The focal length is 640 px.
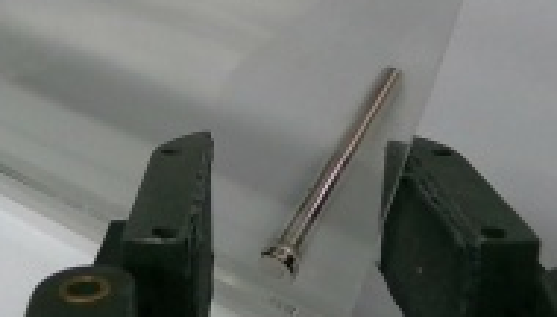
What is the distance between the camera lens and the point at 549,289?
7.3cm

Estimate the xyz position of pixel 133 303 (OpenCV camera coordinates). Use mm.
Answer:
(-16, 16, 68)

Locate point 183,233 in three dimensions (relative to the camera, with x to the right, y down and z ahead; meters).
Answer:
(-0.012, 0.009, 0.078)

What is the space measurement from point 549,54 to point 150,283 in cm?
12.6

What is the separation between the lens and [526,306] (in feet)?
0.250

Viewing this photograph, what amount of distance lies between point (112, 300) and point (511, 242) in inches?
1.80

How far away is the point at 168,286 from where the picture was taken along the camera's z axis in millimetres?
77

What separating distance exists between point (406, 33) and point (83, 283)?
120 mm

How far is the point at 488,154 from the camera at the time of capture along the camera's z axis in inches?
5.90

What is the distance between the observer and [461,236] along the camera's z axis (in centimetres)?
7.9

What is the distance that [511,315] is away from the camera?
7.8 cm

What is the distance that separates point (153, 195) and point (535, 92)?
0.353ft

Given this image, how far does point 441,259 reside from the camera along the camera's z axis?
0.084 metres

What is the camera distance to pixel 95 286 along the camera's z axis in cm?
7.2

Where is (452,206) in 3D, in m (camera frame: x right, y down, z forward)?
(0.022, 0.006, 0.084)

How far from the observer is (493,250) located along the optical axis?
0.247ft
